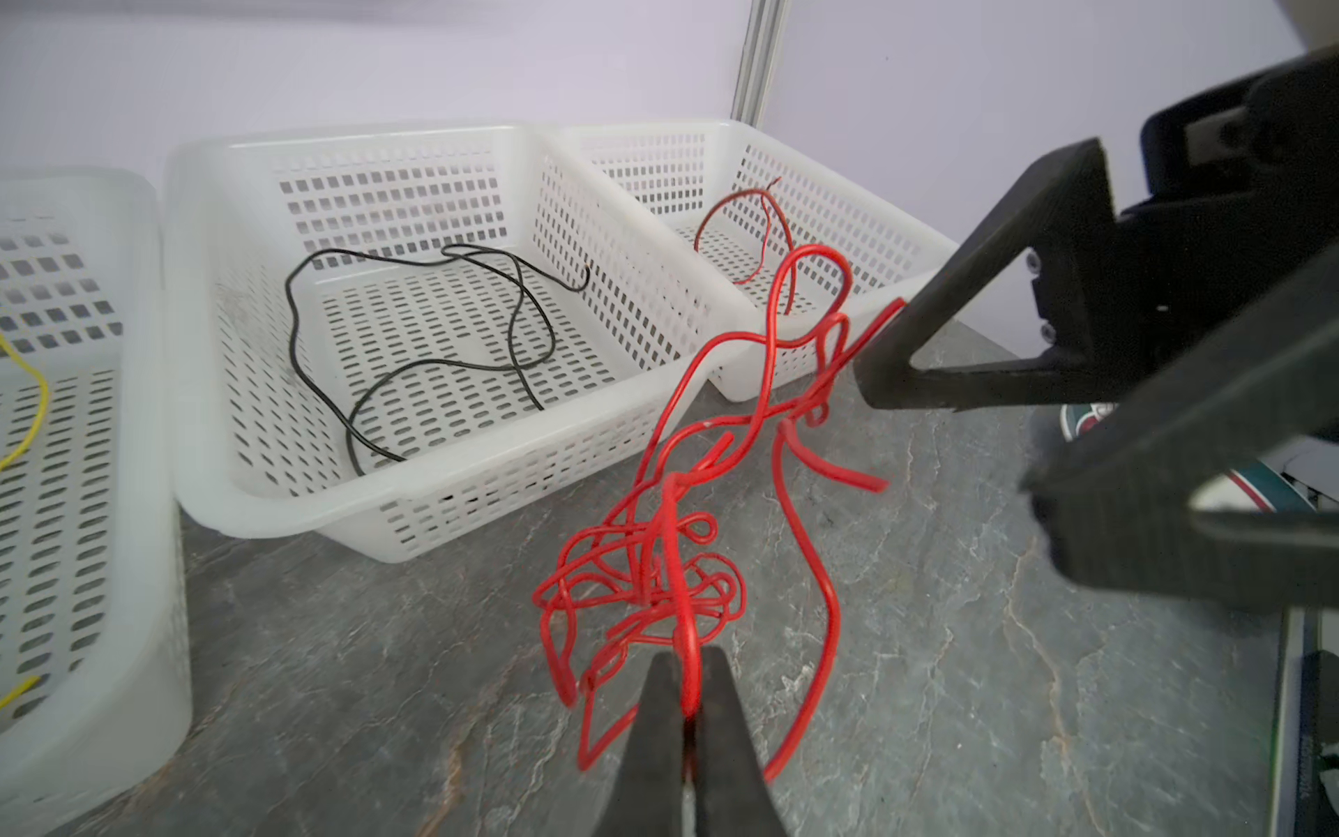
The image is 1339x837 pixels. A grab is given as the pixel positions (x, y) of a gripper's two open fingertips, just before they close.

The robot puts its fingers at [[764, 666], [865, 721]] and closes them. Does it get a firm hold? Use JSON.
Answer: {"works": true}

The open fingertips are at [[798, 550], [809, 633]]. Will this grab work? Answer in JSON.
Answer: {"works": false, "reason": "finger_hits_object"}

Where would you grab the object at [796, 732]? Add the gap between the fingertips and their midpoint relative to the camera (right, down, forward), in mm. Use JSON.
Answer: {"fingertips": [[783, 649], [844, 584]], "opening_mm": 57, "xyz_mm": [77, 107, 265]}

